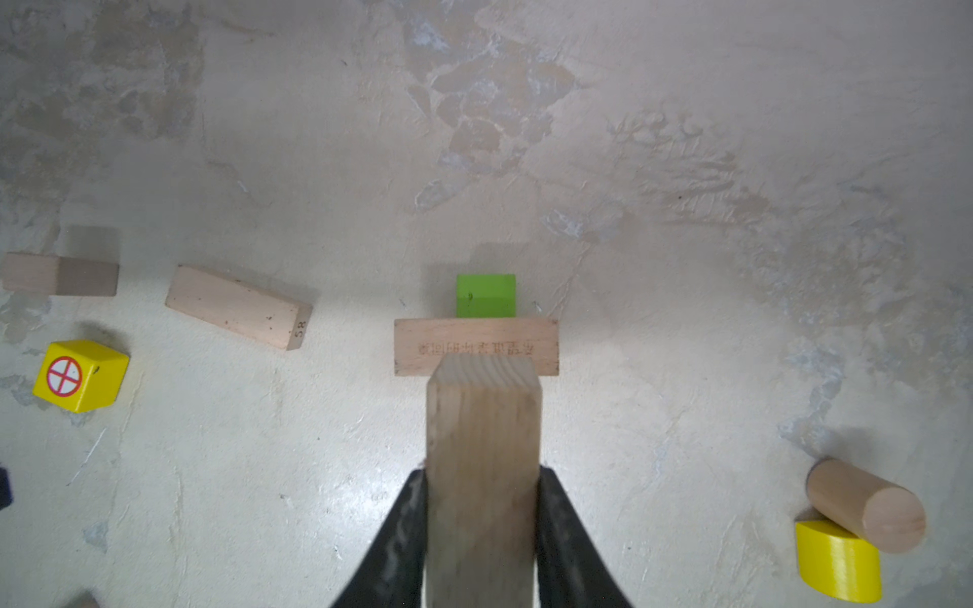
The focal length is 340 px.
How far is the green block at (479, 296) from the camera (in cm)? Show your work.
Physical size ~ 2.9 cm
Edges: (456, 296), (515, 296)
Apparent size = 515 - 456 = 59 px
Distance from the camera = focal length * physical size / apparent size = 340 * 2.9 / 59 = 16.7 cm
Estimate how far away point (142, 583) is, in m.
0.203
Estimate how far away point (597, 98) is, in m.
0.200
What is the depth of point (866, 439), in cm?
19.0
